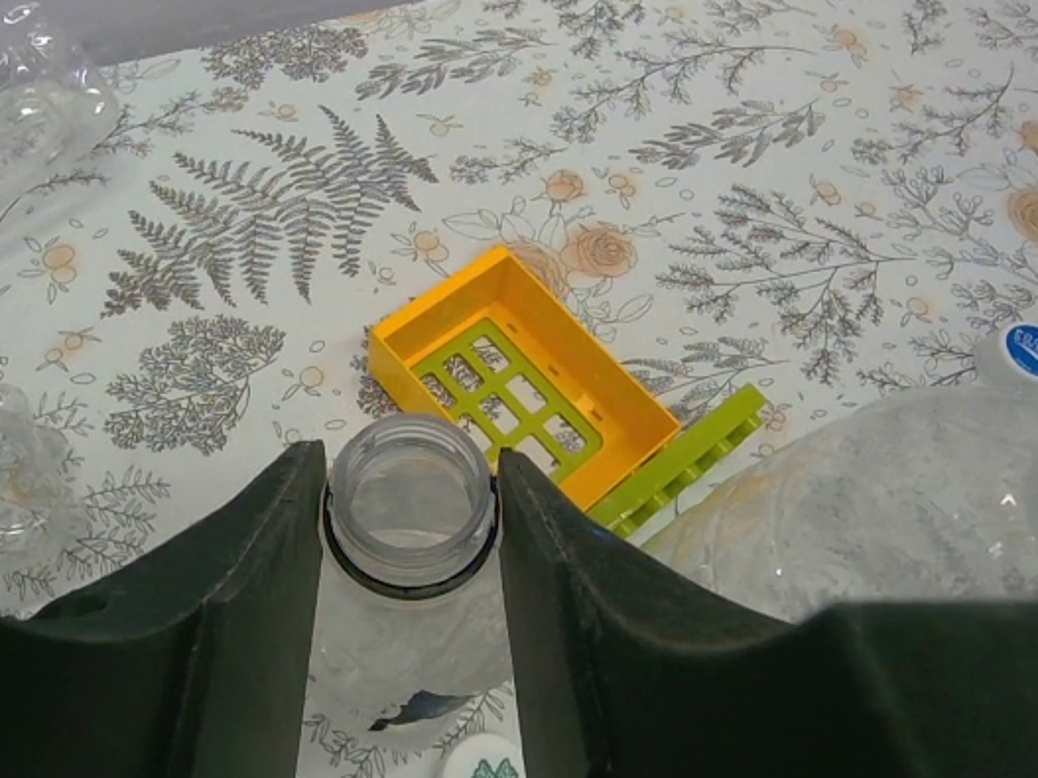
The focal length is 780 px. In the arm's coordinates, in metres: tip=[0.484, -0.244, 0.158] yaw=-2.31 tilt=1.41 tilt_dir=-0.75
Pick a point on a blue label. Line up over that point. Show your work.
Blue label: pixel (1037, 351)
Going straight down, the gripper lands at: (412, 466)
Offset right in the image ≈ 0.260 m
Offset up in the image ≈ 0.107 m
Image right, in the arm's axes = (cos(yaw), sin(yaw)) = (cos(-2.31), sin(-2.31)) = (-0.674, -0.739)
Image up, in the arm's axes = (-sin(yaw), cos(yaw)) = (0.739, -0.674)
Move = offset right × image right + offset up × image up = 0.260 × (-0.674, -0.739) + 0.107 × (0.739, -0.674) = (-0.096, -0.264) m
Target = tip + move = (0.484, -0.244) + (-0.096, -0.264) = (0.388, -0.508) m
Length of the move = √((-0.096)² + (-0.264)²) = 0.281 m
Already lined up (within 0.02 m)? 0.281 ≥ 0.02, so no
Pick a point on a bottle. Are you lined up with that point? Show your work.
Bottle: pixel (928, 495)
Going straight down, the gripper lands at: (412, 466)
Offset right in the image ≈ 0.071 m
Offset up in the image ≈ -0.020 m
Image right, in the arm's axes = (cos(yaw), sin(yaw)) = (cos(-2.31), sin(-2.31)) = (-0.674, -0.739)
Image up, in the arm's axes = (-sin(yaw), cos(yaw)) = (0.739, -0.674)
Move = offset right × image right + offset up × image up = 0.071 × (-0.674, -0.739) + (-0.020) × (0.739, -0.674) = (-0.063, -0.039) m
Target = tip + move = (0.484, -0.244) + (-0.063, -0.039) = (0.421, -0.283) m
Length of the move = √((-0.063)² + (-0.039)²) = 0.074 m
Lined up (within 0.02 m)? 0.074 ≥ 0.02, so no
